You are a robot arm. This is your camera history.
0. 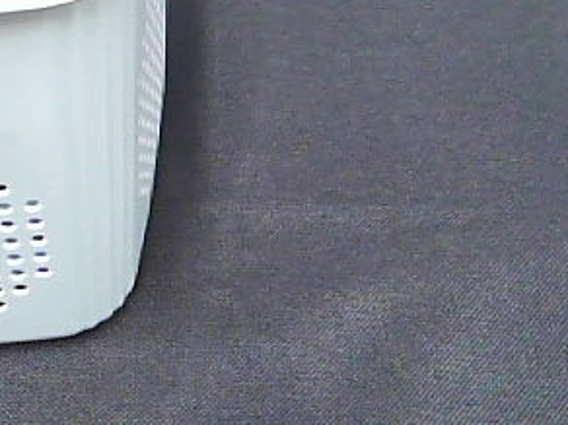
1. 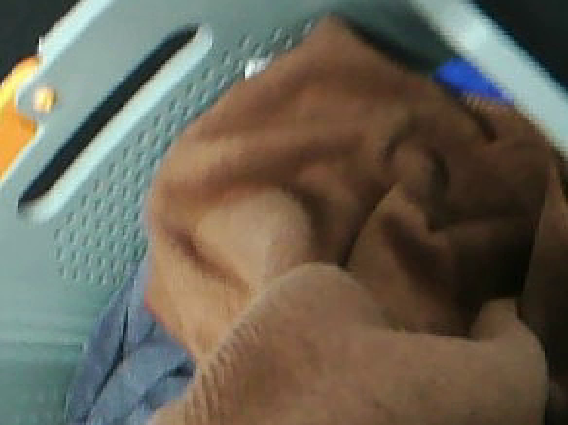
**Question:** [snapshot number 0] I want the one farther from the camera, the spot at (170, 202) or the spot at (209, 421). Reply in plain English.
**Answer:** That's the spot at (170, 202).

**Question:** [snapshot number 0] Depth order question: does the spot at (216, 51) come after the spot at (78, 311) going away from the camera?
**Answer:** yes

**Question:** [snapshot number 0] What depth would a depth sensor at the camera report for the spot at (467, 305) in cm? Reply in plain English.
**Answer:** Approximately 45.2 cm.

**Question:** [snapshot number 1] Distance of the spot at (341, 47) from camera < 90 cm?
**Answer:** yes

